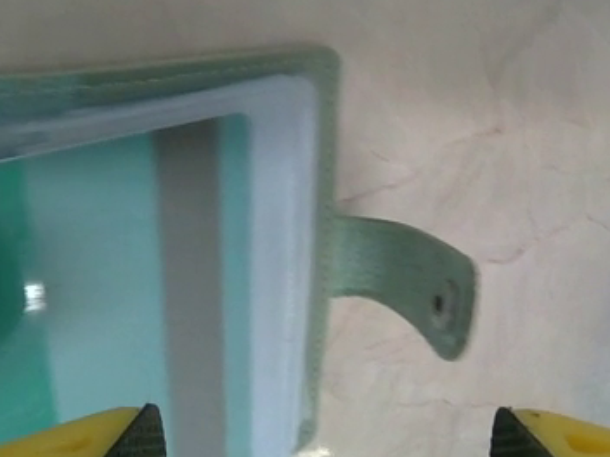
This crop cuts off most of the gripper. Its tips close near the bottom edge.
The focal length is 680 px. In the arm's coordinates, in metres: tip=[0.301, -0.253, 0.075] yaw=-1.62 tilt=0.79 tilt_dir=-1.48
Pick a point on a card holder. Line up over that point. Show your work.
Card holder: at (111, 238)
Going straight down, the gripper lands at: (150, 321)
Error right in the picture ~ -0.005 m
Error up in the picture ~ 0.018 m
Picture right, in the arm's axes = (cos(yaw), sin(yaw)) = (cos(-1.62), sin(-1.62)) = (-0.049, -0.999)
Picture up, in the arm's axes = (-sin(yaw), cos(yaw)) = (0.999, -0.049)
Move = error right * picture right + error up * picture up = -0.005 * (-0.049, -0.999) + 0.018 * (0.999, -0.049) = (0.018, 0.004) m
Target = tip + move = (0.301, -0.253) + (0.018, 0.004) = (0.319, -0.249) m
Length of the move = sqrt(0.018**2 + 0.004**2) = 0.018 m
Lined up before the move (within 0.02 m)? 0.018 < 0.02, so yes
